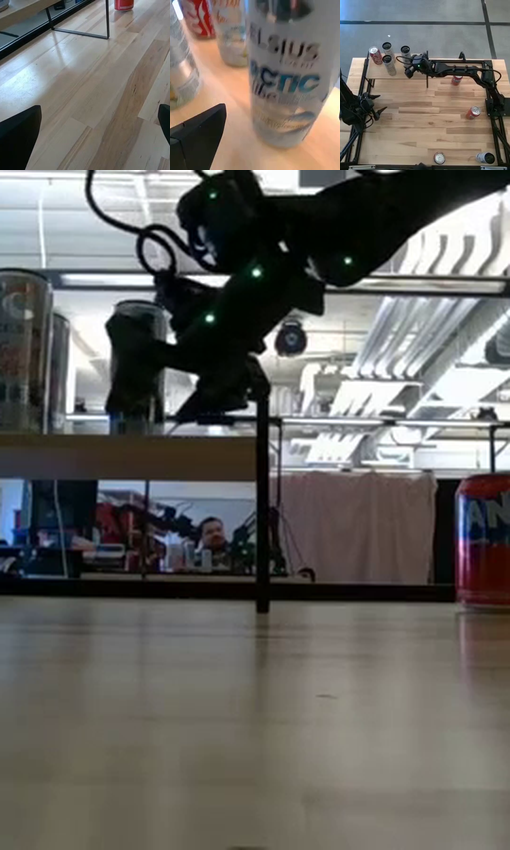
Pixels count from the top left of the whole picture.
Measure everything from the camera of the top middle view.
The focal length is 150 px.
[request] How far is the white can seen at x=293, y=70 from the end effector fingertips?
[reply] 1.7 inches
